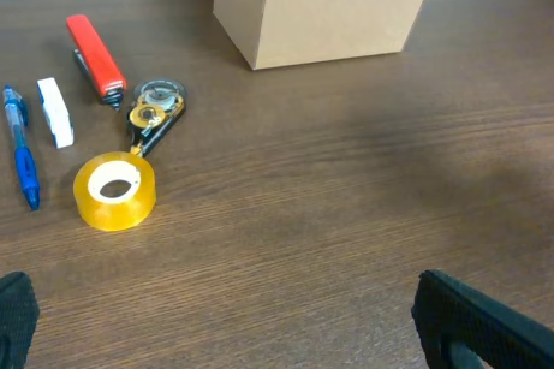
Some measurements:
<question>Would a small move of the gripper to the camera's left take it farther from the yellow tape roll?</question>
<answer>no</answer>
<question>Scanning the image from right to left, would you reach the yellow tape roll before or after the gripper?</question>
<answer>after</answer>
